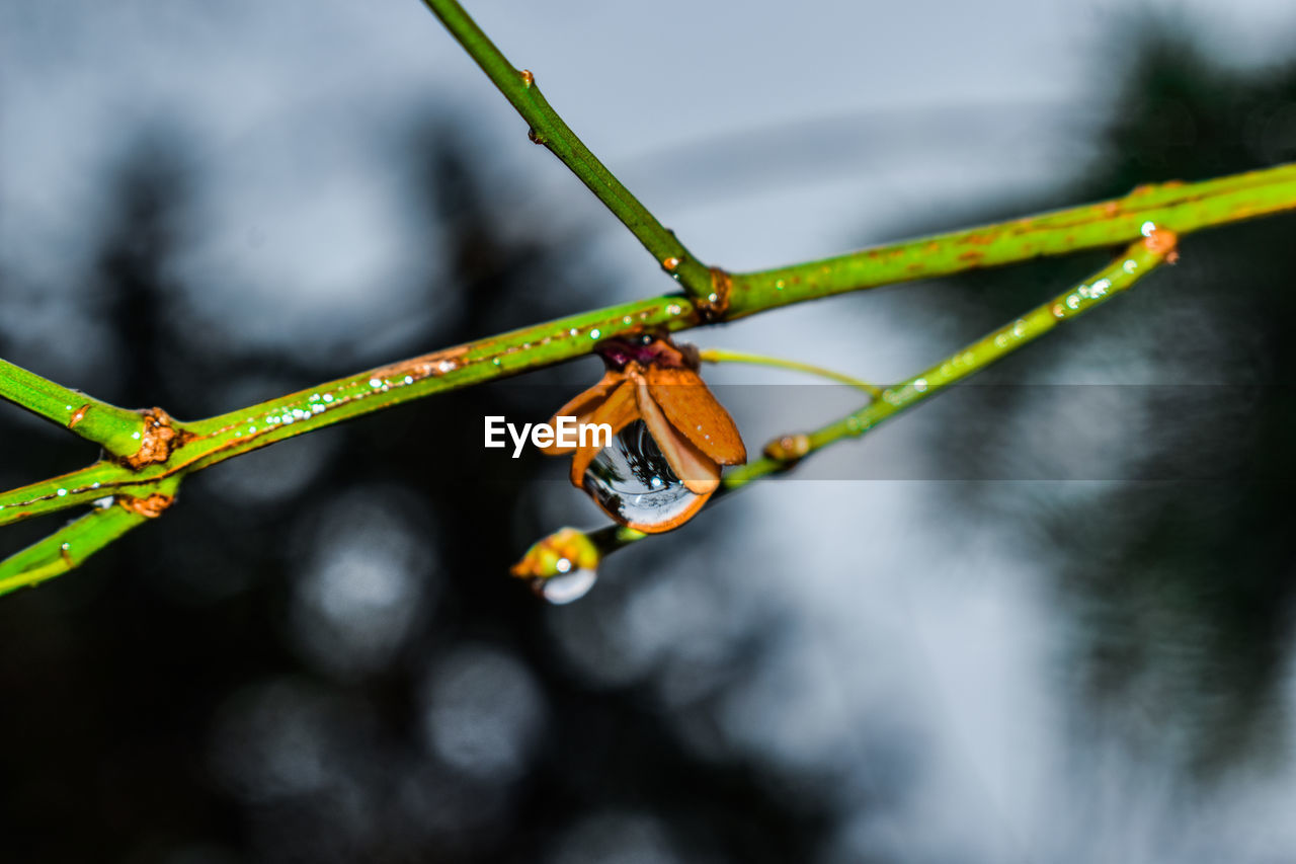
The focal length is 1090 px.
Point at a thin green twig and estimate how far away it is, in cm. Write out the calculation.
Position in the image: (788, 366)
Opposite edges: (698, 351), (882, 388)
Apparent size = √((882 - 698)² + (388 - 351)²) = 188 px
True size ≈ 1.2 cm
Depth = focal length × true size / apparent size = 1090 × 1.2 / 188 = 7.0 cm
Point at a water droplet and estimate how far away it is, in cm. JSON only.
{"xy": [638, 480], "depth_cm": 6.6}
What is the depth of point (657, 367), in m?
0.060
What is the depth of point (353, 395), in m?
0.055
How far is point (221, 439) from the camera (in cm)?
5.5
